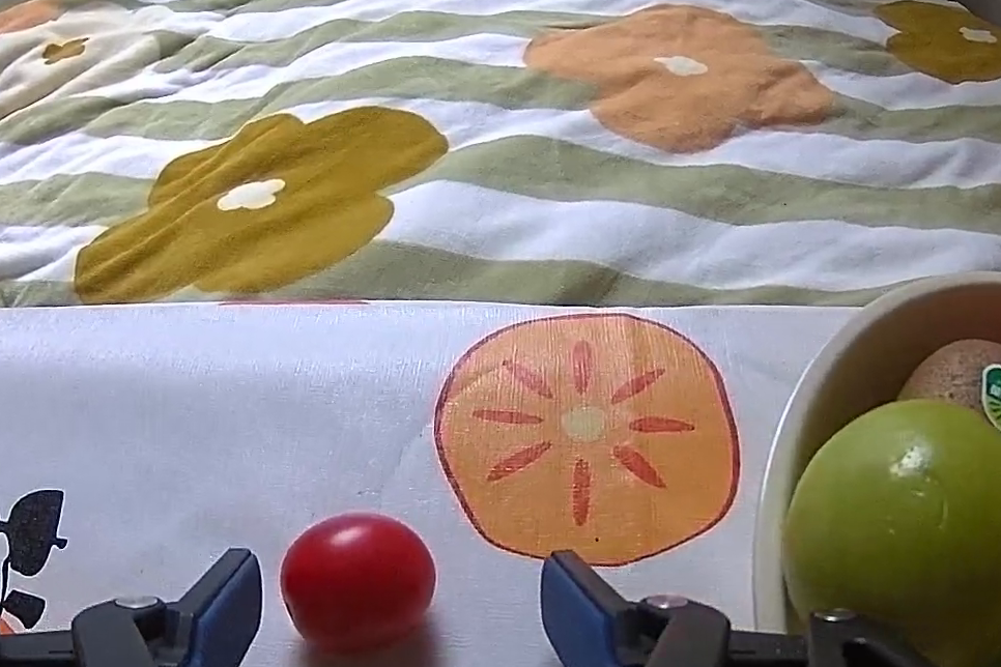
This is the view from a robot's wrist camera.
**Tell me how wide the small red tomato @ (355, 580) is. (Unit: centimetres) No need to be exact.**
roughly 3 centimetres

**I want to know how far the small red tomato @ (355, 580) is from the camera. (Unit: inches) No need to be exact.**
roughly 6 inches

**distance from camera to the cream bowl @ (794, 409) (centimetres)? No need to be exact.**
roughly 15 centimetres

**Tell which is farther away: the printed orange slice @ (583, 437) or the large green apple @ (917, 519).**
the printed orange slice

